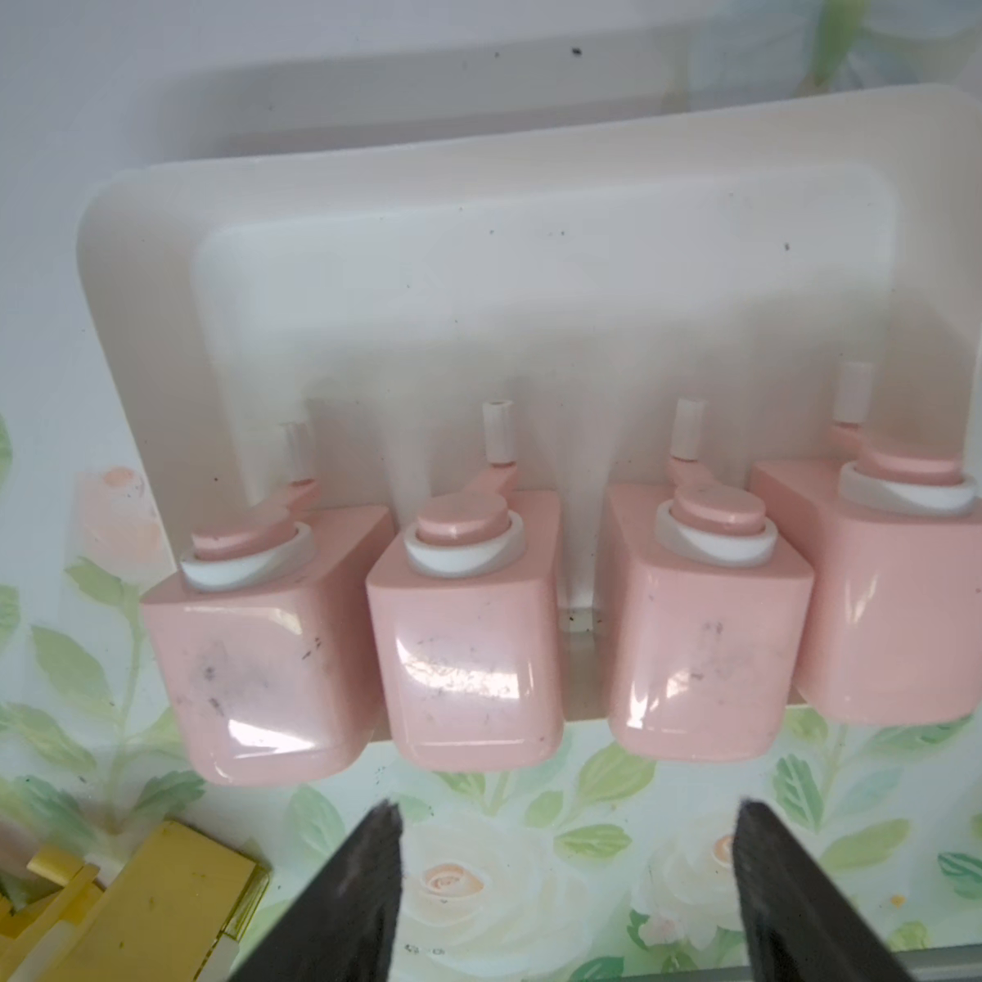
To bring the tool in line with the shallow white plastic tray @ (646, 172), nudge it right.
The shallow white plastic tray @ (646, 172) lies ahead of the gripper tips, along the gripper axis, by 15 cm.
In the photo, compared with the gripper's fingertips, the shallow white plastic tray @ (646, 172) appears higher.
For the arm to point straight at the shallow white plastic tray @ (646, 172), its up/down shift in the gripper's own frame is 10 cm up.
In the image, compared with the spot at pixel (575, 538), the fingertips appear lower.
